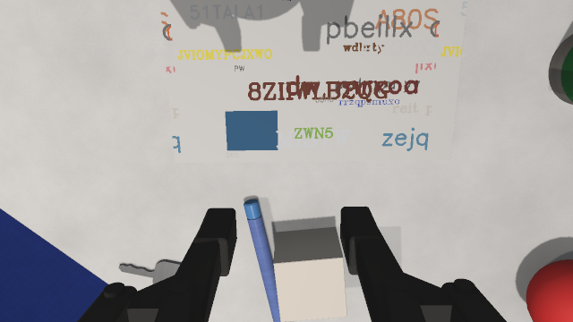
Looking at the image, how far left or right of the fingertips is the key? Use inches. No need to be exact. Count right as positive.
-4
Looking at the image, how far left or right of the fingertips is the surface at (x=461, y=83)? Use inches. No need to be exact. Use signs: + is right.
5
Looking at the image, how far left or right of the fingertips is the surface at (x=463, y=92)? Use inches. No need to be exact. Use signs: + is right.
5
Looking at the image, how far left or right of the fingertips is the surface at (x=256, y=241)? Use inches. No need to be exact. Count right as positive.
-1
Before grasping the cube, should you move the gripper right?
yep
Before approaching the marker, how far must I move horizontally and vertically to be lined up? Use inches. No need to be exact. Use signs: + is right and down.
-1, 4
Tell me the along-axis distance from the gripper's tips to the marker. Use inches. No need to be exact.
6
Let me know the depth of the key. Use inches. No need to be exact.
14
